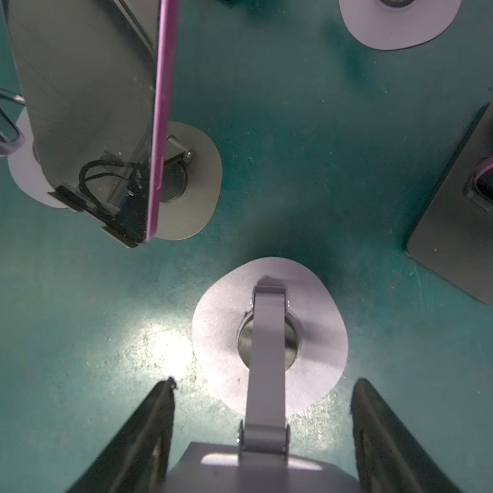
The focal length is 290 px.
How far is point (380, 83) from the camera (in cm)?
20.7
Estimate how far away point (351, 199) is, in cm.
20.9
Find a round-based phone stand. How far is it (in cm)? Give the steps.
Location: (391, 27)
Endpoints: (341, 14), (455, 14)
Apparent size = 455 - 341 = 114 px
Real size: about 7.7 cm
Distance from the camera = focal length * real size / apparent size = 290 * 7.7 / 114 = 19.6 cm
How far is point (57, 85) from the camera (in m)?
0.119
